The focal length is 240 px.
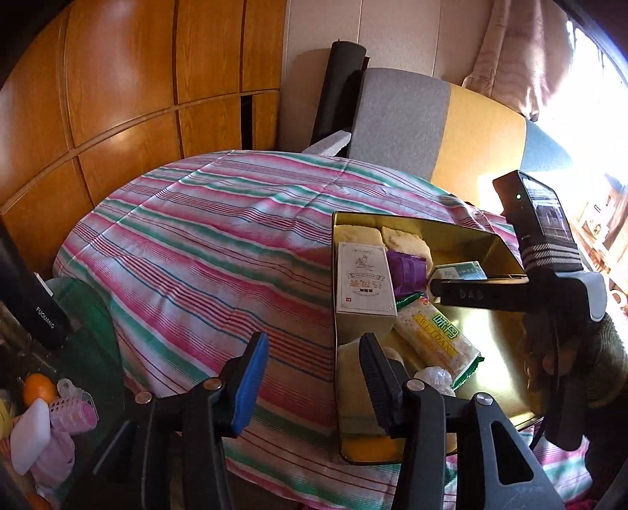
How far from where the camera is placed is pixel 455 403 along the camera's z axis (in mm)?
67

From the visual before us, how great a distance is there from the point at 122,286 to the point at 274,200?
28.8cm

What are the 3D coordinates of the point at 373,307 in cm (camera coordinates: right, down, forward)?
(5.0, 2.7, 19.2)

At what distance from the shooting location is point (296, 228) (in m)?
0.353

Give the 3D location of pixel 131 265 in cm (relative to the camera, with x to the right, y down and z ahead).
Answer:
(-26.0, -1.4, 27.6)

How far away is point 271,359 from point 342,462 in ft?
0.369

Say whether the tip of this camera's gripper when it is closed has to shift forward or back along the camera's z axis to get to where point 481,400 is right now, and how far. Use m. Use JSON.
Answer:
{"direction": "back", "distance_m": 0.070}

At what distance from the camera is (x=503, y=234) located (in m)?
0.405

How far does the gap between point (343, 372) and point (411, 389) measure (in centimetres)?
10.1

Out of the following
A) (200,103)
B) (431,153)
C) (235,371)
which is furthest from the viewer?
(431,153)

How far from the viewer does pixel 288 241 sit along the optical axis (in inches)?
13.12

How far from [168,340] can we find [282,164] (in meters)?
0.459

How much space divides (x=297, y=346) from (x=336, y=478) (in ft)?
0.420

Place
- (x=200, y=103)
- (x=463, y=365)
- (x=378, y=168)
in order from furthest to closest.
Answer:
(x=200, y=103), (x=378, y=168), (x=463, y=365)

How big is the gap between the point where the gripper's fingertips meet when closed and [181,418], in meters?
0.082

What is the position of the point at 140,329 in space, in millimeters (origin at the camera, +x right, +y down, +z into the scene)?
(-188, 60, 210)

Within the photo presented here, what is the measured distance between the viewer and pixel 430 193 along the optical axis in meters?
0.483

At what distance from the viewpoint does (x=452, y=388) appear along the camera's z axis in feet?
0.572

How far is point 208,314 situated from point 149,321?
7.3cm

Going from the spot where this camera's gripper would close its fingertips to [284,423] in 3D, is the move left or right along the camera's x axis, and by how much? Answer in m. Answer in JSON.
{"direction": "left", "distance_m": 0.022}

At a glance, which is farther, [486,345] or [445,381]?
[486,345]

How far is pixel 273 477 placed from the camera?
0.139 meters

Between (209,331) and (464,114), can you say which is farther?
(464,114)

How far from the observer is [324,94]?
2.968 ft

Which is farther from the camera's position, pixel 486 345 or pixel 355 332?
pixel 486 345

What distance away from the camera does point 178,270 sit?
0.917 ft

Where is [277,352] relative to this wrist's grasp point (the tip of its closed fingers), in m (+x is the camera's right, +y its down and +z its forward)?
(-0.033, 0.037, 0.085)
